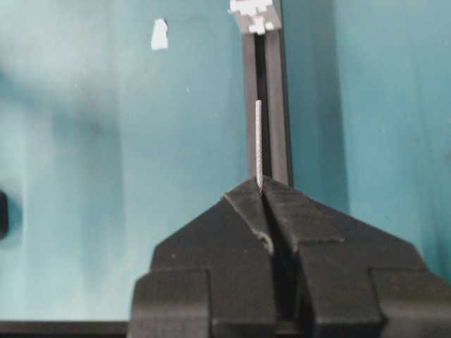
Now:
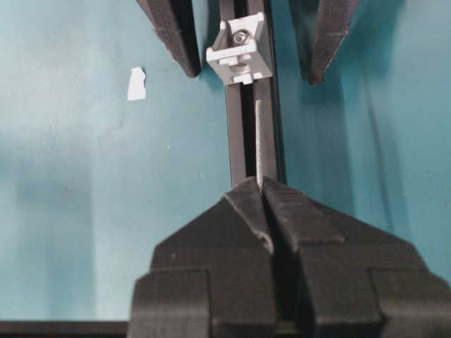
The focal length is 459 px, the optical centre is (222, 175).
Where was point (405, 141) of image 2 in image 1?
[392, 88]
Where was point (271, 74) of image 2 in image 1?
[280, 26]
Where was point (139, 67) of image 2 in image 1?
[161, 19]
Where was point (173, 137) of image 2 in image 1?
[191, 82]
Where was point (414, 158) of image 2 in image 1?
[399, 103]
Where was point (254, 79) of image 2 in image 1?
[266, 30]
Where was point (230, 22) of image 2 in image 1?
out of view
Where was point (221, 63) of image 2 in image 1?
[242, 13]
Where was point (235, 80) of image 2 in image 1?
[250, 29]
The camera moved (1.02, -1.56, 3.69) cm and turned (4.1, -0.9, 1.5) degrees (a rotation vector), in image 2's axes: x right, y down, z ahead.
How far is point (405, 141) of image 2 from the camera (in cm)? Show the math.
Match in image 1: (392, 88)
Lens distortion: small
With the camera's turn undone = (392, 88) rotated by (-4.1, 0.9, -1.5) degrees = (396, 117)
Disparity in y = 117 − 141 = -24 px
Pixels from centre = 117 − 175 = -58 px
Depth = (focal length × move down − pixels from centre × move ahead) ÷ disparity = (459 × (-1.56) − (-58) × 3.69) ÷ (-24) = (-716.04 − (-214.02)) ÷ (-24) = -502.02 ÷ (-24) = 20.9 cm
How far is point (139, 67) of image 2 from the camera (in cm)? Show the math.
Match in image 1: (161, 19)
Lens distortion: small
With the camera's turn undone = (161, 19) rotated by (-4.1, 0.9, -1.5) degrees = (166, 57)
Disparity in x = 166 − 139 = 27 px
Pixels from centre = 166 − 222 = -56 px
Depth = (focal length × move right − pixels from centre × move ahead) ÷ disparity = (459 × 1.02 − (-56) × 3.69) ÷ 27 = (468.18 − (-206.64)) ÷ 27 = 674.82 ÷ 27 = 25.0 cm
